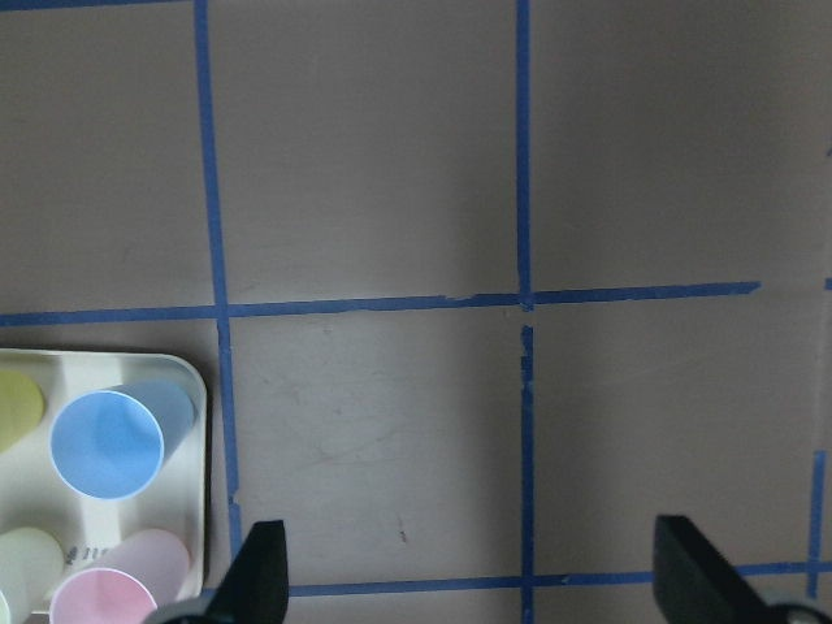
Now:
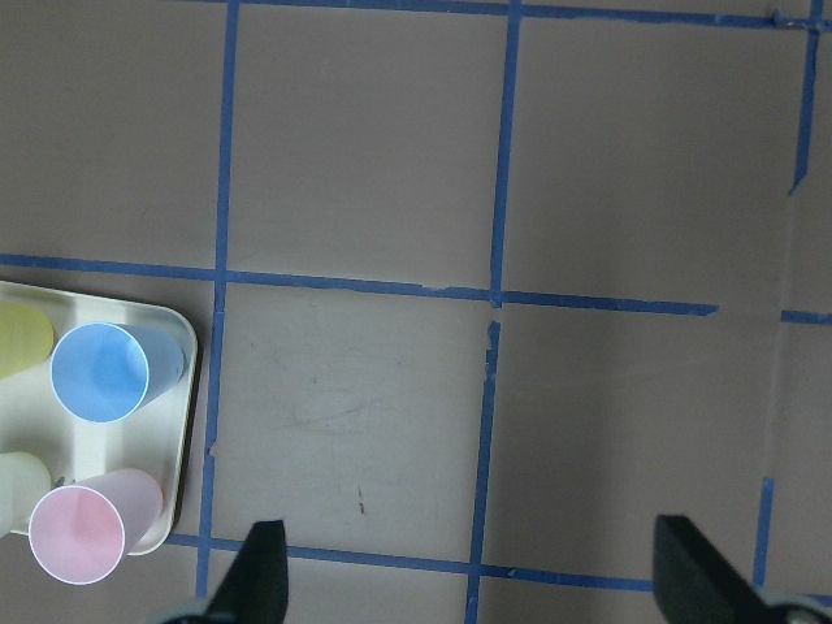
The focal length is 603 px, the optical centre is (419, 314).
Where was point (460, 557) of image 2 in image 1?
[511, 571]
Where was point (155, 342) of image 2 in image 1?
[160, 396]
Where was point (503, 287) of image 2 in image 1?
[533, 289]
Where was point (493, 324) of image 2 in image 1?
[525, 329]
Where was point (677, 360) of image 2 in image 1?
[721, 345]
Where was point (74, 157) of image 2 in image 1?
[31, 195]
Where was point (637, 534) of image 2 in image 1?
hidden
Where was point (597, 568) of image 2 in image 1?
hidden
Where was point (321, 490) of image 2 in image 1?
[360, 524]
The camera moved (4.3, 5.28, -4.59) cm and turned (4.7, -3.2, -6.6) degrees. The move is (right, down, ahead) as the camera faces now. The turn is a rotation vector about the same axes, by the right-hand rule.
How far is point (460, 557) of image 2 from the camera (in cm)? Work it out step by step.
In image 1: (511, 571)
Lens distortion: small
Without the rotation = (511, 571) rotated by (-4.7, 3.2, 6.6) degrees = (515, 646)
Parallax in y = 646 - 557 = 89 px
Pixels from centre = 646 - 314 = 332 px
Depth = (focal length * move down - pixels from centre * move ahead) / parallax = (603 * 5.28 - 332 * (-4.59)) / 89 = (3183.84 - (-1523.88)) / 89 = 4707.72 / 89 = 52.9 cm
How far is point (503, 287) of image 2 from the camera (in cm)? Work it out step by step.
In image 1: (533, 289)
Lens distortion: small
Without the rotation = (533, 289) rotated by (-4.7, 3.2, 6.6) degrees = (568, 354)
Parallax in y = 354 - 287 = 67 px
Pixels from centre = 354 - 314 = 40 px
Depth = (focal length * move down - pixels from centre * move ahead) / parallax = (603 * 5.28 - 40 * (-4.59)) / 67 = (3183.84 - (-183.6)) / 67 = 3367.44 / 67 = 50.3 cm
